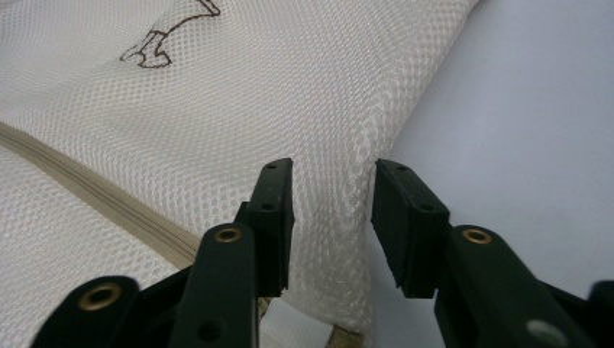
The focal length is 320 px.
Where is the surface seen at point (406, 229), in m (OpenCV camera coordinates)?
(0.023, 0.013, 0.073)

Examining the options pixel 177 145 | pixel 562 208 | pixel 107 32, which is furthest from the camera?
pixel 107 32

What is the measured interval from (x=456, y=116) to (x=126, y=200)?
160 millimetres

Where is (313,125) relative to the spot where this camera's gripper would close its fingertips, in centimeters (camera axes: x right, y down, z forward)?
(-0.5, -3.1, 4.5)

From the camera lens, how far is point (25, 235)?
15.8 cm

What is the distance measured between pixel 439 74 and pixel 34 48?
0.330m

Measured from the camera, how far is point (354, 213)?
9.6cm

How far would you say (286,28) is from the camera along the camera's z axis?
0.654ft

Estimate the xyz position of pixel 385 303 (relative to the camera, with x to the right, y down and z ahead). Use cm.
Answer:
(2.7, 4.3, 10.5)

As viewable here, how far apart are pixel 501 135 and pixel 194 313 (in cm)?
14.6

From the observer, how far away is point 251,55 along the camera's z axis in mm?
197

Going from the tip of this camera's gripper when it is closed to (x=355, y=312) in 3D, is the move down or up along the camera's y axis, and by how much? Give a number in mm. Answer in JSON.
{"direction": "down", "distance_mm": 32}

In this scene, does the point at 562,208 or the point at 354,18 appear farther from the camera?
the point at 354,18

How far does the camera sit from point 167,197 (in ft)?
0.435

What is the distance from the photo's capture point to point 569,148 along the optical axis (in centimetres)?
13.3

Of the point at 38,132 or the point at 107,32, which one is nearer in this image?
the point at 38,132

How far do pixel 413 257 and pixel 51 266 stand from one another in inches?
6.13

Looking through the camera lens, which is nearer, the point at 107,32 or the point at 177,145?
the point at 177,145

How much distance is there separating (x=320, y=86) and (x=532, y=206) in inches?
4.37

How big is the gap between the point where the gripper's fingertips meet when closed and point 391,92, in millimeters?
45

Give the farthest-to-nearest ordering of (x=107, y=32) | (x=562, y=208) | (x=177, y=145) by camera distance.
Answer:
(x=107, y=32) → (x=177, y=145) → (x=562, y=208)

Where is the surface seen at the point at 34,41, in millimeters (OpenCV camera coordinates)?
(-240, -116, 275)

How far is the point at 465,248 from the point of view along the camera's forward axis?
0.207 ft

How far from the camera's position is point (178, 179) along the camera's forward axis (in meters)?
0.139

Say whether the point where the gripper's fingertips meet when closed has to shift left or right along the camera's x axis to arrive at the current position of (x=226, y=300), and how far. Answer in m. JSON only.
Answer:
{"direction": "left", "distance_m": 0.022}

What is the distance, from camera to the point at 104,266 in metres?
0.129

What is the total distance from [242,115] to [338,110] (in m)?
0.055
